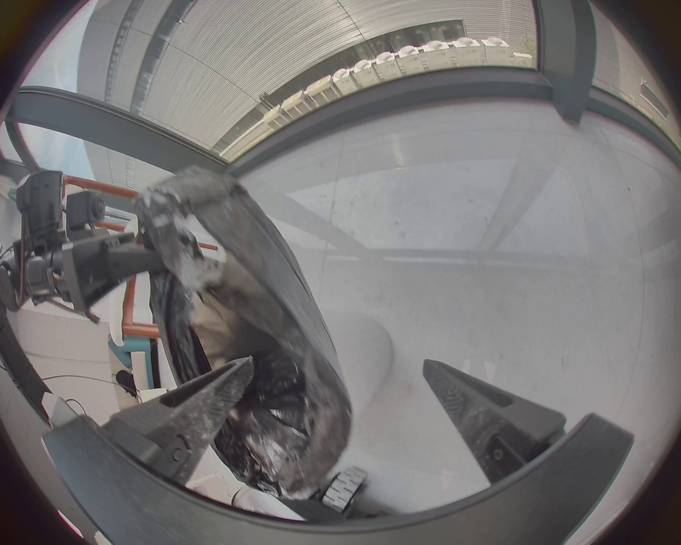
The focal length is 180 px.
<question>Please report the distance between the lens and the spot at (444, 181).
[A] 34 centimeters
[B] 11 centimeters
[C] 19 centimeters</question>
<answer>A</answer>
<question>The spot at (444, 181) is how far from the spot at (444, 347)?
[A] 24 centimeters
[B] 12 centimeters
[C] 17 centimeters
[D] 34 centimeters</question>
<answer>D</answer>
<question>the depth at the spot at (466, 207)?
[A] 31 centimeters
[B] 189 centimeters
[C] 57 centimeters
[D] 104 centimeters</question>
<answer>A</answer>
<question>Which sits further from the lens, the spot at (293, 144) or the spot at (487, 217)?
[A] the spot at (293, 144)
[B] the spot at (487, 217)</question>
<answer>A</answer>
<question>Which is nearest the camera out of the spot at (441, 154) and the spot at (444, 347)?
[A] the spot at (441, 154)
[B] the spot at (444, 347)</question>
<answer>B</answer>
